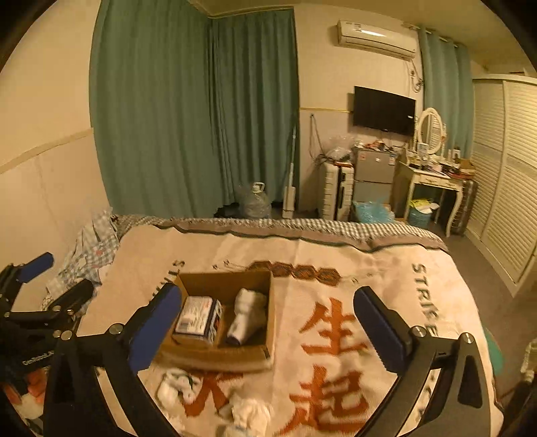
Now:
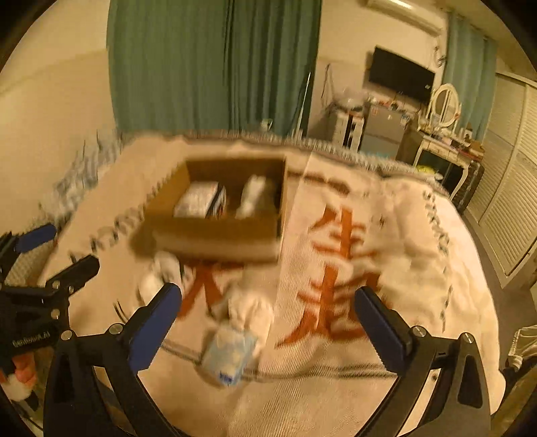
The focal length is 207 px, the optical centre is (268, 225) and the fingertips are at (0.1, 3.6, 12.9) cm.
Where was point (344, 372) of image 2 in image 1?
out of view
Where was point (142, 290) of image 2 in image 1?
[159, 395]
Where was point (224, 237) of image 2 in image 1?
[221, 361]
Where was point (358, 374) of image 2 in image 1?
out of view
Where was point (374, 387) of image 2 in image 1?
out of view
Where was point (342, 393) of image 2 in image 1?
out of view
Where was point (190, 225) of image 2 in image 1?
[193, 352]
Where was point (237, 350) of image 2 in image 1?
out of view
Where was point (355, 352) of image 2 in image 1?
out of view
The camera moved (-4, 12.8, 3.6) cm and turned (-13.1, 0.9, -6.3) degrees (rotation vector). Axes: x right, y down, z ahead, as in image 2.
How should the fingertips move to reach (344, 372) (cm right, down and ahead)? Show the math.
Match in image 1: out of view, so can't triangulate
Depth ≈ 17.2 cm
Right of the camera ≈ 8.2 cm
Down from the camera ≈ 15.9 cm
From the fingertips = (right, down, depth) − fingertips = (8.2, 15.9, 17.2) − (0.1, 3.6, 12.9) = (8.1, 12.3, 4.3) cm
Between the fingers? no
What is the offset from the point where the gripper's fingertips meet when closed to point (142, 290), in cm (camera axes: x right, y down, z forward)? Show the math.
Match in image 1: (159, 395)
Lens distortion: too large to triangulate
Depth ≈ 26.1 cm
Right of the camera ≈ -19.1 cm
Down from the camera ≈ 9.9 cm
From the fingertips = (right, down, depth) − fingertips = (-19.1, 9.9, 26.1) − (0.1, 3.6, 12.9) = (-19.2, 6.3, 13.2) cm
Between the fingers? no
